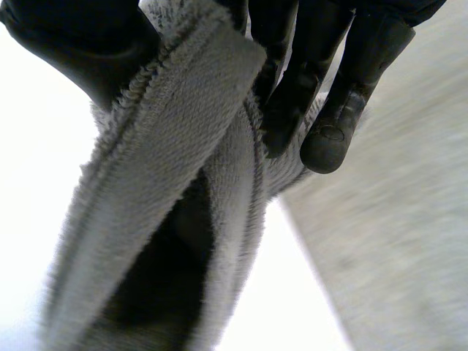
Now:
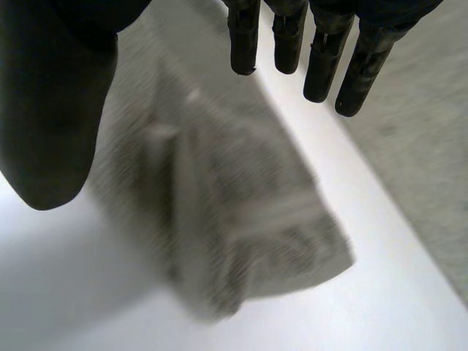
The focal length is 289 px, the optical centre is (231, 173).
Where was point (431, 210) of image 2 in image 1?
out of view
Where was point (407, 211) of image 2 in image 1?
out of view
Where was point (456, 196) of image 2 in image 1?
out of view
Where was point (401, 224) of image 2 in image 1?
out of view
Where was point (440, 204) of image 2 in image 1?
out of view
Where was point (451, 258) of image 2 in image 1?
out of view
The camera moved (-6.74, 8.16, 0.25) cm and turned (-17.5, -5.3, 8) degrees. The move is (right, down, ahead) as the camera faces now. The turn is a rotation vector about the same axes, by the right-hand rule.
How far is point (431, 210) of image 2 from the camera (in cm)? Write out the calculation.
In image 1: out of view, so can't triangulate
Estimated depth ≈ 56.3 cm
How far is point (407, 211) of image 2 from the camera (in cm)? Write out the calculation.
In image 1: out of view, so can't triangulate
Estimated depth ≈ 58.8 cm
